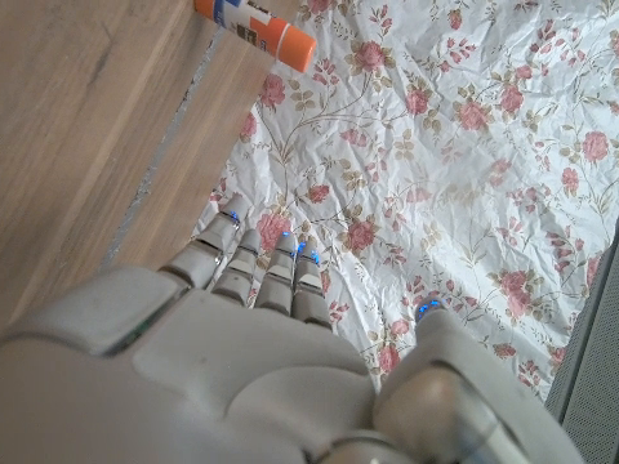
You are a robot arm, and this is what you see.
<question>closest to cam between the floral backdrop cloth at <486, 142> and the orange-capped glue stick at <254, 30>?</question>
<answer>The orange-capped glue stick</answer>
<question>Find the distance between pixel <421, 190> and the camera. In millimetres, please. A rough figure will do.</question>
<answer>About 610 mm</answer>
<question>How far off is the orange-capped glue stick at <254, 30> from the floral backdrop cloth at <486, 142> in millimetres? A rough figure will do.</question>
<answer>About 556 mm</answer>
